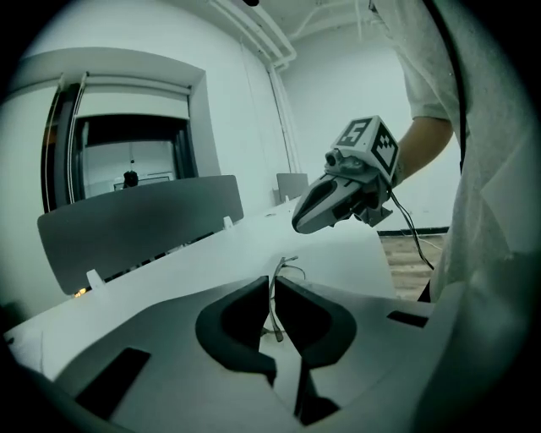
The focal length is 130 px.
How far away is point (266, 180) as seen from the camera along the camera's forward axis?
1092 millimetres

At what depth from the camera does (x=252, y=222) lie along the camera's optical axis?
64.6 centimetres

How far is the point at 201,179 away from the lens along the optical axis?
0.496 metres

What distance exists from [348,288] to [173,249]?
21.45 inches

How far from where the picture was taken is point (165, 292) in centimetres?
19.8

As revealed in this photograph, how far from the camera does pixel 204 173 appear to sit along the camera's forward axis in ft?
2.454

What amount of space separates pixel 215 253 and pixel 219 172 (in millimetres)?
489

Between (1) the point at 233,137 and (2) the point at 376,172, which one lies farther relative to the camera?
(1) the point at 233,137

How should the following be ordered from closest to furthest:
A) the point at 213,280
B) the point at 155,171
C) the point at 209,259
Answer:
1. the point at 213,280
2. the point at 209,259
3. the point at 155,171

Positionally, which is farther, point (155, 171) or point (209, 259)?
point (155, 171)

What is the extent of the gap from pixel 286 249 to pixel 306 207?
158mm

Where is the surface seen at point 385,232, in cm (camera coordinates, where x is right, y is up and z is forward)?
(150.1, -23.0, 134.4)

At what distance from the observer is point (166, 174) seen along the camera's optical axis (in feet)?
9.429

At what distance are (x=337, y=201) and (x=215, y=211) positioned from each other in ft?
1.740

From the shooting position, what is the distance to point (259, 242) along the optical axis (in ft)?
1.286

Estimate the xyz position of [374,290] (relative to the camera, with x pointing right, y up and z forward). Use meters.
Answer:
(0.147, -0.108, 0.139)

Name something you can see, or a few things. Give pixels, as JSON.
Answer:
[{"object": "glasses", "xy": [283, 265]}]

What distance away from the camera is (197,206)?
48.3 centimetres
